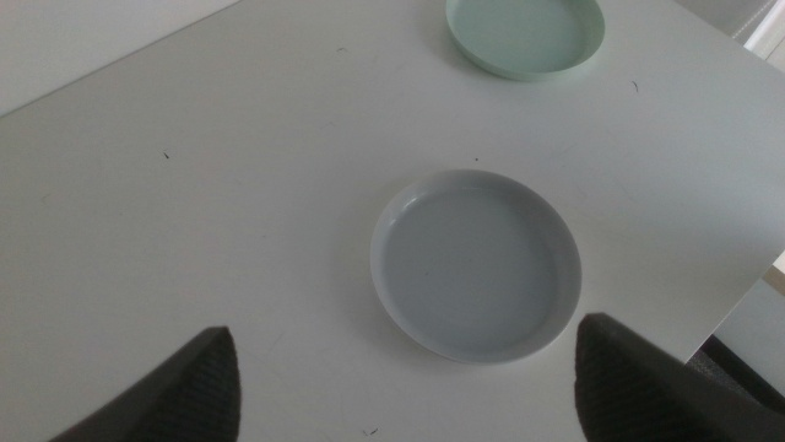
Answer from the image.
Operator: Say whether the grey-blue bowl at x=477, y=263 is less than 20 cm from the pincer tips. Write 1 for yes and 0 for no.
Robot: 0
